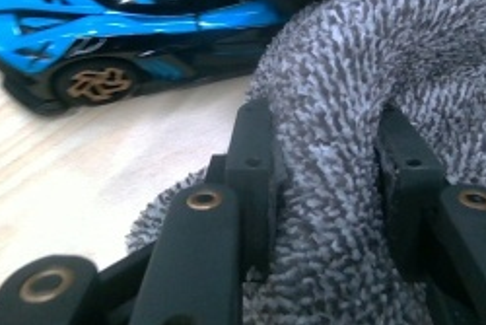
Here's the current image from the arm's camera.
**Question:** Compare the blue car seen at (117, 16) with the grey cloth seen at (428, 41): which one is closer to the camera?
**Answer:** The grey cloth

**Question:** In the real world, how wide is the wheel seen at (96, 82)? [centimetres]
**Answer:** Around 2.3 cm

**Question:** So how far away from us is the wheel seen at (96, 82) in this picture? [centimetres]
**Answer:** Around 12.0 cm

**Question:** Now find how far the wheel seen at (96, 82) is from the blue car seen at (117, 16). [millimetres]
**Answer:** Around 20 mm

